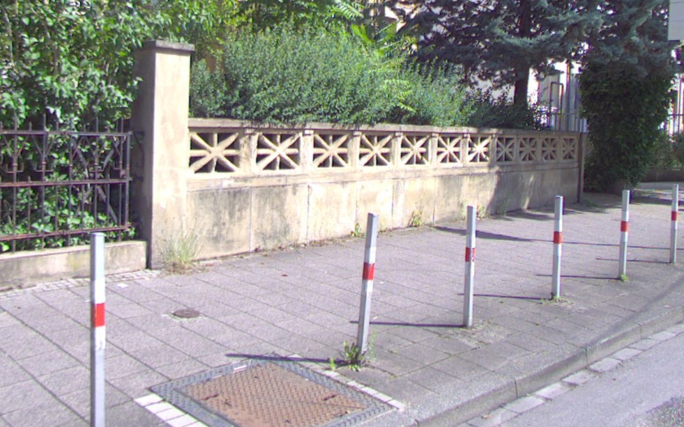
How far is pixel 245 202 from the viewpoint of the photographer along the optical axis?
23.8 feet

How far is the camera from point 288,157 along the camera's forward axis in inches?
305

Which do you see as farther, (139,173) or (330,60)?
(330,60)

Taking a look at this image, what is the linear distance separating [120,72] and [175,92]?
0.87m

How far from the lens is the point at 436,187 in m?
10.2

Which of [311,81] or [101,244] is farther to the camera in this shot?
[311,81]

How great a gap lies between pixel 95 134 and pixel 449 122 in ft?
18.9

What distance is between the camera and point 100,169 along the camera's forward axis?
6365mm

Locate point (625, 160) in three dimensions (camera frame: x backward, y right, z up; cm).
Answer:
(-1652, 636, 119)

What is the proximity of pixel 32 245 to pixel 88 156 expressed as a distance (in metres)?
1.06

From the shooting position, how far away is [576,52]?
41.1 feet

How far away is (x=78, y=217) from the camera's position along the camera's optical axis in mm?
5829

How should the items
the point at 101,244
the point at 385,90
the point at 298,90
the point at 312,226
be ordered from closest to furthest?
the point at 101,244
the point at 298,90
the point at 312,226
the point at 385,90

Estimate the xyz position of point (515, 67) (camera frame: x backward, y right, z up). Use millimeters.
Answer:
(-12383, 3022, 2486)

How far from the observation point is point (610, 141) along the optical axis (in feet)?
54.4

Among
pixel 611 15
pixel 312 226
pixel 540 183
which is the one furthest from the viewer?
pixel 540 183

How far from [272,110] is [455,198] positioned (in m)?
4.20

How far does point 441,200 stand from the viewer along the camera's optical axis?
407 inches

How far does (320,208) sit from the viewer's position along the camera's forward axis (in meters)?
8.20

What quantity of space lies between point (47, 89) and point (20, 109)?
0.28 meters

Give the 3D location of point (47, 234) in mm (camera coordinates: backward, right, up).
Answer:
(-5711, -2508, -182)

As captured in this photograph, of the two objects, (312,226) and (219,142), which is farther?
(312,226)

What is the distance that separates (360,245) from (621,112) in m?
10.5
